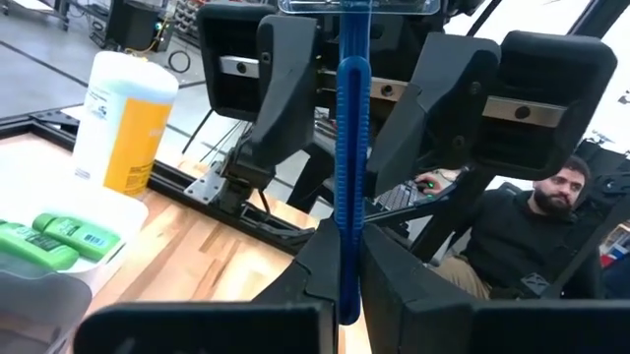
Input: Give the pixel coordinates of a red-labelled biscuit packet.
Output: This image doesn't seem to have a red-labelled biscuit packet in it.
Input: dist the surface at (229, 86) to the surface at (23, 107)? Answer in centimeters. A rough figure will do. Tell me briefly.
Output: Straight line: 267cm.
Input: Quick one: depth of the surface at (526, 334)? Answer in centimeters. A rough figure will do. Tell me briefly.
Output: The depth is 4cm.
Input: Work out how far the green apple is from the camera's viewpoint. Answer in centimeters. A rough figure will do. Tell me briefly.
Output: I can't see the green apple here.
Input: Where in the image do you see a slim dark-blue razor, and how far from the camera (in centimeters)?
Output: (350, 147), 9cm
